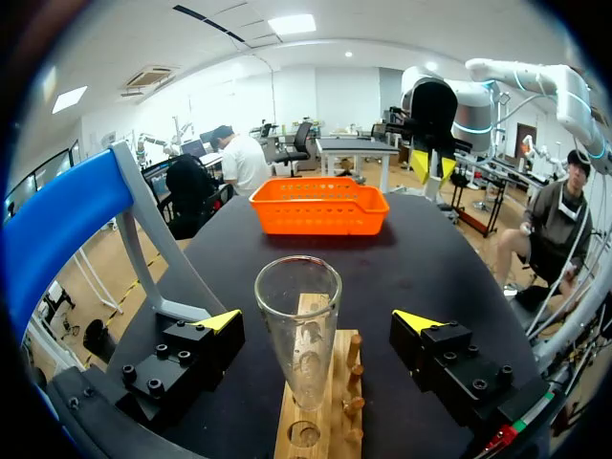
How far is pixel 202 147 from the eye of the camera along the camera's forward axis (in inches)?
72.32

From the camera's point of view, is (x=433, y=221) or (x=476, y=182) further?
(x=476, y=182)

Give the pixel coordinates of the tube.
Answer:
[298,335]

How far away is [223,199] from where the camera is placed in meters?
1.248

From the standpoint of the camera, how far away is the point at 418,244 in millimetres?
403

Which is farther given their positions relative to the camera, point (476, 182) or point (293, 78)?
point (293, 78)

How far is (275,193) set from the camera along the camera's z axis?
52.5 cm

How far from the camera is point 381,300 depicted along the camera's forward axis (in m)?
0.289

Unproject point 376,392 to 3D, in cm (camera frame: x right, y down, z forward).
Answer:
(6.8, 17.3, 17.3)

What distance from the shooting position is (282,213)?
0.417m

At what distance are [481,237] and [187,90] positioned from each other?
6.786 metres

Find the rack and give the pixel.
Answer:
(332, 425)

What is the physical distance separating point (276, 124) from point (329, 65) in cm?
207.3

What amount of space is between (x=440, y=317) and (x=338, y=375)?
17.6cm

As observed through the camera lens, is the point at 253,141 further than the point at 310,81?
No

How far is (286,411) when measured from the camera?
0.495ft

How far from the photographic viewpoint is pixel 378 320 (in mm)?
260

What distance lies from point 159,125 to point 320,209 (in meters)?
5.900

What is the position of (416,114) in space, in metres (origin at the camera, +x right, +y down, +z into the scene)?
(0.145, -0.181, 0.226)
